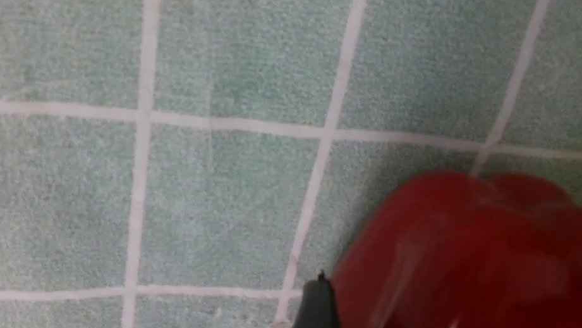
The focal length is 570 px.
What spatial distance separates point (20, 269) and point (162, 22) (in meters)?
0.07

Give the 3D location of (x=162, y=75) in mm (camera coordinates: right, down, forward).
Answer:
(-26, -18, 115)

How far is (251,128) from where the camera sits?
0.13m

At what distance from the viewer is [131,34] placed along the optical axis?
0.11 m

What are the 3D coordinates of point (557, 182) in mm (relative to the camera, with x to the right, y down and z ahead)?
(70, 5, 153)

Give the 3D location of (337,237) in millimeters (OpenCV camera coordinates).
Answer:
(12, 19, 147)

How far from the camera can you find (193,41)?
11.4 centimetres

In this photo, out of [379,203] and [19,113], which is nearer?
[19,113]

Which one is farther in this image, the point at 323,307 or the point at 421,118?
the point at 421,118

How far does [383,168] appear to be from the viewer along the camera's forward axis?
5.51 inches

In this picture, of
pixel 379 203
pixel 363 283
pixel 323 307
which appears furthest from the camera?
pixel 379 203

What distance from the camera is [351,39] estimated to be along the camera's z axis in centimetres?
12.2

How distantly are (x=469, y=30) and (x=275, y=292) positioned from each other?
0.08 m

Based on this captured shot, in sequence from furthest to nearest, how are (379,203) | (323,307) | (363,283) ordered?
(379,203) → (363,283) → (323,307)

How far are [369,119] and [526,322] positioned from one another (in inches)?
2.24

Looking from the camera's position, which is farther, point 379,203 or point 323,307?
point 379,203

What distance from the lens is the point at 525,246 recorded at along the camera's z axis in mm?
97

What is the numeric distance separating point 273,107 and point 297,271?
0.05 metres

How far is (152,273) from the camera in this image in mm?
139

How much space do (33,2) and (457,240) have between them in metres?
0.09

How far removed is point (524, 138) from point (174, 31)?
0.09 meters

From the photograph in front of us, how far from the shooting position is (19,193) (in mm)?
120

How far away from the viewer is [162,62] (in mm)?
114
